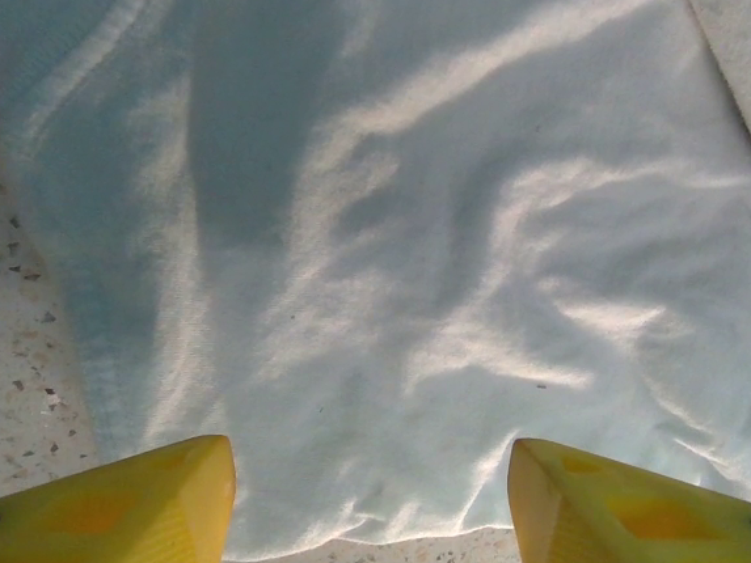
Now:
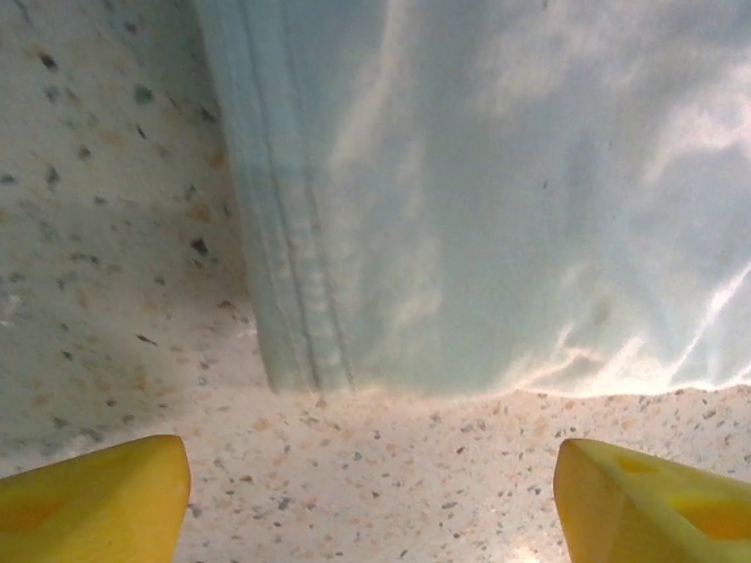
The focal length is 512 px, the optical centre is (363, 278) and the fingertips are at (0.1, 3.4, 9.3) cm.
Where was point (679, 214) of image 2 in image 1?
[441, 410]
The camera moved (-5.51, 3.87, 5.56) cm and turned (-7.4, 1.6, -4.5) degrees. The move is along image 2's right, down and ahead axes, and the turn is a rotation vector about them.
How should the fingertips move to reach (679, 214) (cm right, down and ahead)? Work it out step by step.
In image 1: (441, 410)
Lens distortion: small
With the camera's turn undone = (441, 410) rotated by (7.4, -1.6, 4.5) degrees = (417, 346)
Disparity in x = 417 - 679 = -262 px
Pixels from centre = 417 - 363 = 54 px
Depth = (focal length * move right - pixels from centre * move ahead) / disparity = (512 * (-5.51) - 54 * 5.56) / (-262) = (-2821.12 - 300.24) / (-262) = -3121.36 / (-262) = 11.9 cm
Right of the camera ~ 7.5 cm
Down from the camera ~ -1.5 cm
From the fingertips = (right, down, depth) - fingertips = (7.5, -1.5, 11.9) - (0.1, 3.4, 9.3) = (7.4, -4.9, 2.6) cm
Is that point where the fingertips would close? no
